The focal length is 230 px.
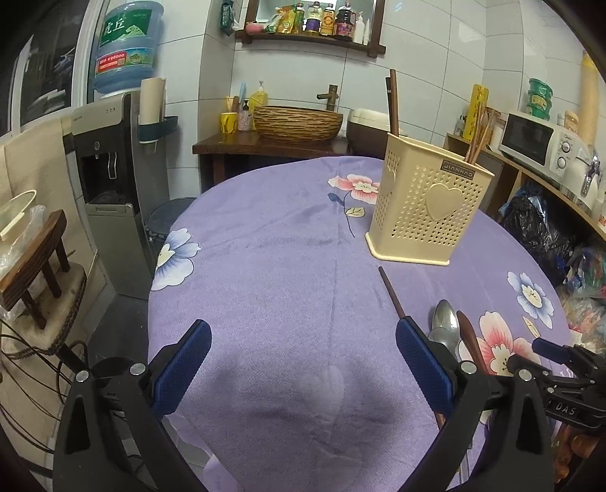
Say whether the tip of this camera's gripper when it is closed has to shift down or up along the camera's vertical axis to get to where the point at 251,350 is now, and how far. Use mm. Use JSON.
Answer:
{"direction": "down", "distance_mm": 45}

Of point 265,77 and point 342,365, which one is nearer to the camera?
point 342,365

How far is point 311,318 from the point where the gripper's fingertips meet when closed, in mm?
85

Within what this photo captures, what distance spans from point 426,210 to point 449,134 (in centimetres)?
129.9

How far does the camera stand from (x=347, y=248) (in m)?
0.306

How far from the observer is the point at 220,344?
176mm

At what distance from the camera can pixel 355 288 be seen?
24.9cm

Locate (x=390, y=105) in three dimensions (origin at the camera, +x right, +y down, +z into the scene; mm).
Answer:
(107, -183, 229)

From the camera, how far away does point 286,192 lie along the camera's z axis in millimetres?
422

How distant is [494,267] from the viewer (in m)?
0.319

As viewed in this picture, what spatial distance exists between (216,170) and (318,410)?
91.8 cm

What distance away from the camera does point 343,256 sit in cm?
29.1

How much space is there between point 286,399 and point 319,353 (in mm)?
49

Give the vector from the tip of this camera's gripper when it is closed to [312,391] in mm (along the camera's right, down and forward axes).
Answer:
(7, 70, 24)

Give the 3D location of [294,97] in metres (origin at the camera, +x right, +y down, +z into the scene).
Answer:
(-0.048, -0.835, 1.033)

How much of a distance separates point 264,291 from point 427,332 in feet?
0.578

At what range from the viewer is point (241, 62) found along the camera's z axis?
894mm

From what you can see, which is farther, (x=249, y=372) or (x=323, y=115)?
(x=323, y=115)

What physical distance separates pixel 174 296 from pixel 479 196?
37.7cm

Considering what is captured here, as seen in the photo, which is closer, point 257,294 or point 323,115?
point 257,294

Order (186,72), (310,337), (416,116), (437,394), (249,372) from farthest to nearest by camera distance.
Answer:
(416,116) > (186,72) > (310,337) > (249,372) > (437,394)

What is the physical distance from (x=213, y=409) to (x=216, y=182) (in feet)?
2.965

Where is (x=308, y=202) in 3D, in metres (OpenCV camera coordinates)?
(0.009, -0.089, 0.397)

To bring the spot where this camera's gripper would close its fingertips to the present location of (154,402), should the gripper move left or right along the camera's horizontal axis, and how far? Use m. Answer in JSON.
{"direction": "left", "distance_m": 0.049}

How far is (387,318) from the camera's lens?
22.0cm

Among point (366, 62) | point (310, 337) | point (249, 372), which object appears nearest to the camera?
point (249, 372)

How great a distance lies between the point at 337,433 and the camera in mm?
129
